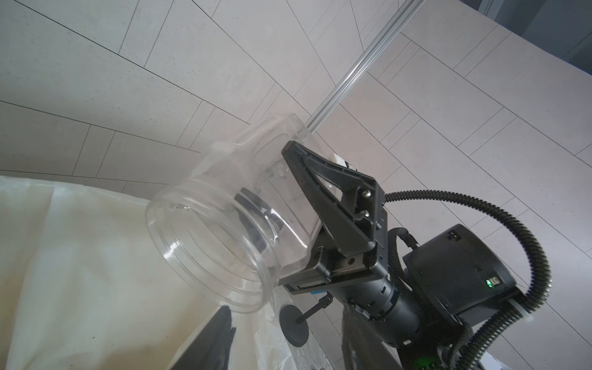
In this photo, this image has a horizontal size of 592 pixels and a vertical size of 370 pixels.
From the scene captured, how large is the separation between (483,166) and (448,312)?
0.536m

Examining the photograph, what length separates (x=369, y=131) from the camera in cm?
67.0

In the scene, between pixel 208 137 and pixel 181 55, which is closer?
pixel 181 55

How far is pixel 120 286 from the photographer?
0.751ft

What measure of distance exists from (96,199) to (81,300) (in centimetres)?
10.7

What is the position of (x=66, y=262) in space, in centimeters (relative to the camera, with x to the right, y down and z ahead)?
(-20.5, 5.9, 19.1)

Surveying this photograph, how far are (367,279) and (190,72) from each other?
1.488 feet

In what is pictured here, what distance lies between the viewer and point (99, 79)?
1.106 feet

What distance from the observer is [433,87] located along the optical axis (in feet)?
1.916

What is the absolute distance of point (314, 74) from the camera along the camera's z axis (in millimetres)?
598

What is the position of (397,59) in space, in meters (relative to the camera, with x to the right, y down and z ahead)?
(0.335, -0.383, 0.629)

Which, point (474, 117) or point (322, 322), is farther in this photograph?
point (322, 322)

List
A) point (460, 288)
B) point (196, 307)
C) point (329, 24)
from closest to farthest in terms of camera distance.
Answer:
point (460, 288)
point (196, 307)
point (329, 24)

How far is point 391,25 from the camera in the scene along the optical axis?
618 millimetres

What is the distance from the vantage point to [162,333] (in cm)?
26.8

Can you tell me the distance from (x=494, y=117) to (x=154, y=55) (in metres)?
0.769

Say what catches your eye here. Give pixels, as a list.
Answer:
- wide clear jar (224, 231)

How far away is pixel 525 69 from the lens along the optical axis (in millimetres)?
494
